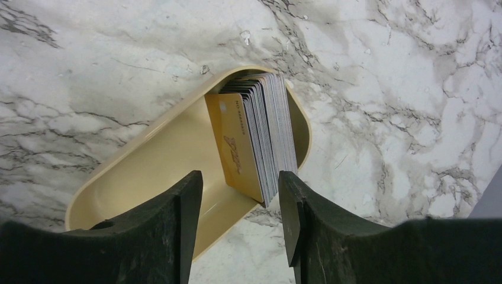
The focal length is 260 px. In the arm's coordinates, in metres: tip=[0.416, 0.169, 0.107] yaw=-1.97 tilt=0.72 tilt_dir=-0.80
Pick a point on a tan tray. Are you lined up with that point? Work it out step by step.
Tan tray: at (173, 149)
Where the gripper would land, going straight down: (212, 143)
Error right in the image: about -0.034 m
Error up in the image: about -0.004 m
Image right, in the arm's axes = (cos(yaw), sin(yaw)) = (cos(-1.97), sin(-1.97)) = (-0.389, -0.921)
Image up, in the arm's axes = (-sin(yaw), cos(yaw)) = (0.921, -0.389)
Move = error right * image right + error up * image up = -0.034 * (-0.389, -0.921) + (-0.004) * (0.921, -0.389) = (0.010, 0.033) m
Target = tip + move = (0.416, 0.169) + (0.010, 0.033) = (0.426, 0.202) m
Length of the move = sqrt(0.010^2 + 0.033^2) = 0.034 m
Lined up (within 0.02 m)? 0.034 >= 0.02, so no
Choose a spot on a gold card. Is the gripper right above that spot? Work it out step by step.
Gold card: at (225, 106)
Where the gripper would land, going straight down: (212, 143)
Error right in the image: about 0.005 m
Error up in the image: about 0.035 m
Image right, in the arm's axes = (cos(yaw), sin(yaw)) = (cos(-1.97), sin(-1.97)) = (-0.389, -0.921)
Image up, in the arm's axes = (-sin(yaw), cos(yaw)) = (0.921, -0.389)
Move = error right * image right + error up * image up = 0.005 * (-0.389, -0.921) + 0.035 * (0.921, -0.389) = (0.030, -0.018) m
Target = tip + move = (0.416, 0.169) + (0.030, -0.018) = (0.446, 0.151) m
Length of the move = sqrt(0.030^2 + (-0.018)^2) = 0.035 m
Lined up (within 0.02 m)? 0.035 >= 0.02, so no
